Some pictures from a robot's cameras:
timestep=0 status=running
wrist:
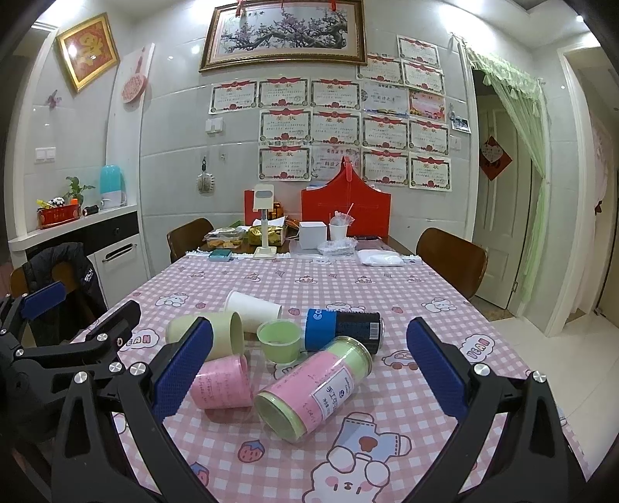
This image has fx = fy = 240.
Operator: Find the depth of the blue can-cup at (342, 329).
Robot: 306 millimeters.
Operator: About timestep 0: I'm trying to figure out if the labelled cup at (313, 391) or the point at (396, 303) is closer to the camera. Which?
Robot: The labelled cup at (313, 391) is closer.
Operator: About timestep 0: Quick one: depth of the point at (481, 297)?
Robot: Close to 1785 millimeters.
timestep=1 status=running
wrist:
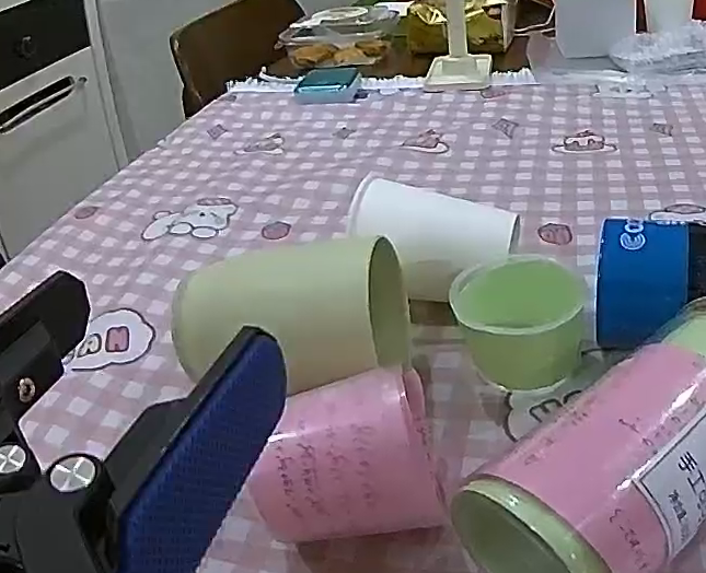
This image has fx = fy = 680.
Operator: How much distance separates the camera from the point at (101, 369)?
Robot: It's about 368 millimeters away.
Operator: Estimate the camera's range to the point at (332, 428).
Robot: Somewhere near 235 millimeters.
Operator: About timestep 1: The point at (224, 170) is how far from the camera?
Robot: The depth is 582 millimeters.
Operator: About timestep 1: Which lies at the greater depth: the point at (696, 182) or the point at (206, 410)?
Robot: That's the point at (696, 182).
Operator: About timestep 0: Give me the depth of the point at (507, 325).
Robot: Around 1351 millimeters.
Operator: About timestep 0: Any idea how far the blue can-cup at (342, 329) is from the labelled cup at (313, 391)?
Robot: ~121 millimeters
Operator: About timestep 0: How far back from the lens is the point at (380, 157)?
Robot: Roughly 1115 millimeters.
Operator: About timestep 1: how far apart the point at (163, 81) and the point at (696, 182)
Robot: I get 1250 millimeters.
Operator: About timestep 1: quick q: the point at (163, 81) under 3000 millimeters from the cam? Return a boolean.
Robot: True
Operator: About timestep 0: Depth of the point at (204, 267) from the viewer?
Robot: It's about 640 millimeters away.
